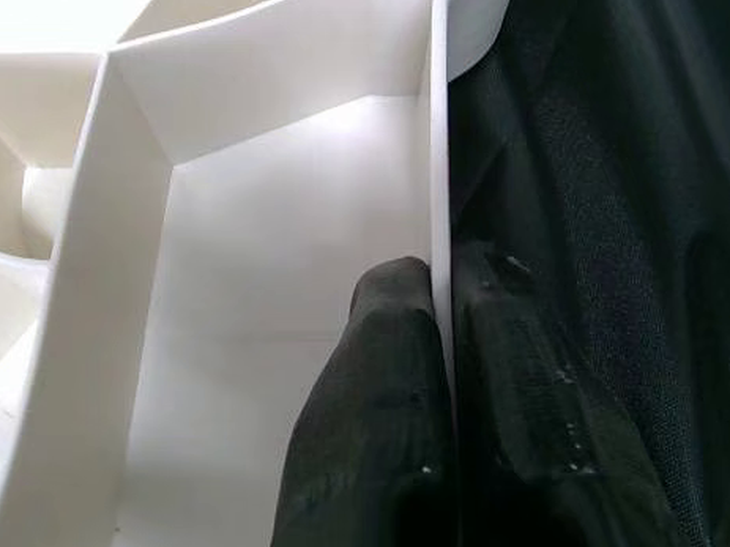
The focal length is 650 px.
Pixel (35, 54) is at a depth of 0.139 m.
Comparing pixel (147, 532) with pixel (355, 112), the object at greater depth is pixel (355, 112).
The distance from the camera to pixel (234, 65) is 0.138 m.
